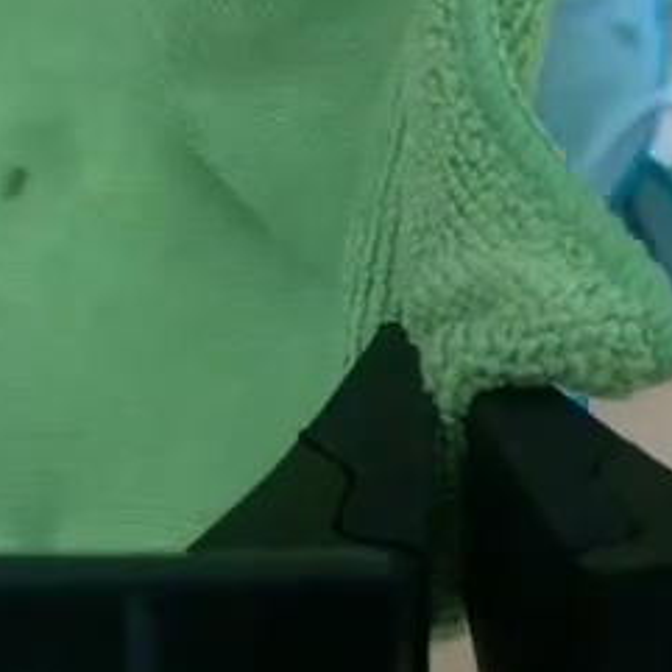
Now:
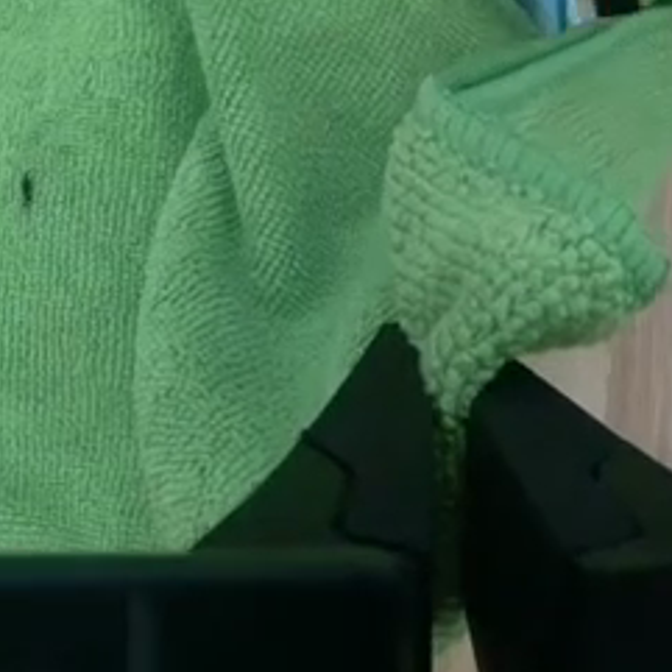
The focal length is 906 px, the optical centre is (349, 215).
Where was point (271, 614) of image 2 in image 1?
on the gripper
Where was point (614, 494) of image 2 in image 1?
on the gripper
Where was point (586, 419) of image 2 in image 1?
on the gripper
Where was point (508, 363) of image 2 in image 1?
on the gripper
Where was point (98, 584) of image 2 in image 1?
on the gripper
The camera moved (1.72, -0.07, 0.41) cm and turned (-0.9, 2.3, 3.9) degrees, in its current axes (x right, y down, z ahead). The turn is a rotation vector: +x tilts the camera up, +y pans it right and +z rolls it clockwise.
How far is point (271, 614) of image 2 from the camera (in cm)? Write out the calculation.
In image 1: it moves with the camera, so can't triangulate
Depth by eye ≈ 3.5 cm
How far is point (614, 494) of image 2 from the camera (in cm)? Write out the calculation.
In image 1: it moves with the camera, so can't triangulate
Depth by eye ≈ 6.5 cm
